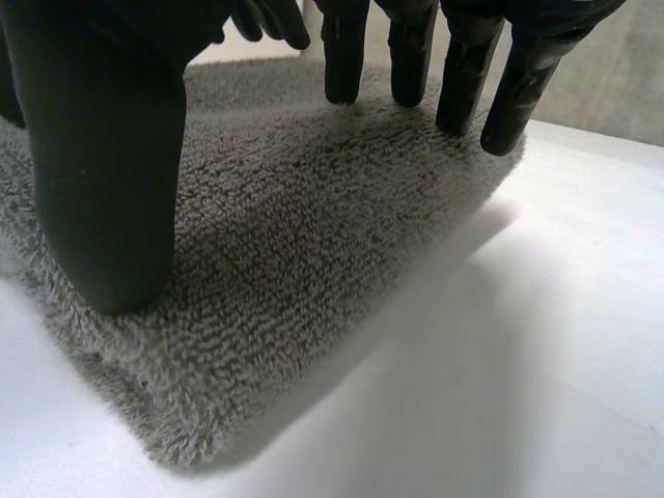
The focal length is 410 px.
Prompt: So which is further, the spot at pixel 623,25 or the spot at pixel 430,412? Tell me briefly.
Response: I think the spot at pixel 623,25.

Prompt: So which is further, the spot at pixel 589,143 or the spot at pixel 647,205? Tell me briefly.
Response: I think the spot at pixel 589,143.

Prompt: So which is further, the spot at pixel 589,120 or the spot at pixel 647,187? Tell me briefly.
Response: I think the spot at pixel 589,120.

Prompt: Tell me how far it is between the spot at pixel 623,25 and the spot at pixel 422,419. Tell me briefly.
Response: ~23.8 inches

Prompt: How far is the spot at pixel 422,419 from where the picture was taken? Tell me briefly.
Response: 5.4 inches, roughly.

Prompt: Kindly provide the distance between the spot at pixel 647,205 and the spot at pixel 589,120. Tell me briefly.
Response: approx 12.9 inches

